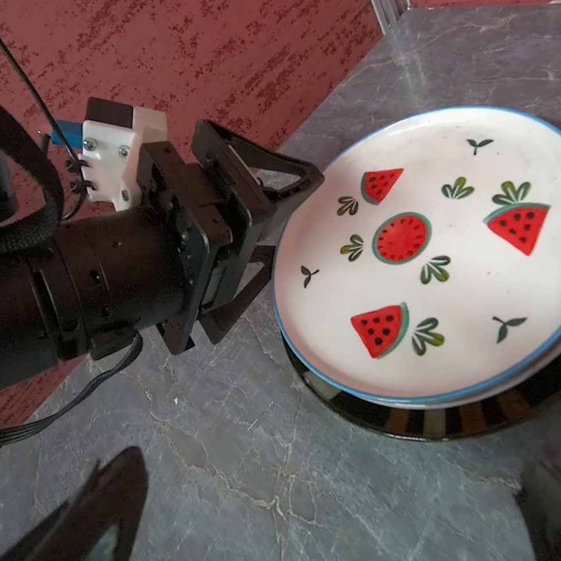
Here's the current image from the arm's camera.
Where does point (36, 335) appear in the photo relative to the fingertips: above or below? In the photo, point (36, 335) is above the fingertips.
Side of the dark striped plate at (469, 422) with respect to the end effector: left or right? Right!
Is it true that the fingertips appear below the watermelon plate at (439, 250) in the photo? Yes.
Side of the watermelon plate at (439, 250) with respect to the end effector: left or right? Right!
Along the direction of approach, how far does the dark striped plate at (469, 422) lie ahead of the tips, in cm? Around 7.0 cm to go.
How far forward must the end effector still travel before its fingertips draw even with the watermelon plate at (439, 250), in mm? Roughly 158 mm ahead of the tips.
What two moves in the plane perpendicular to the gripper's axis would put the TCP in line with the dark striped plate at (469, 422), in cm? It's 6.7 cm right and 6.3 cm down.
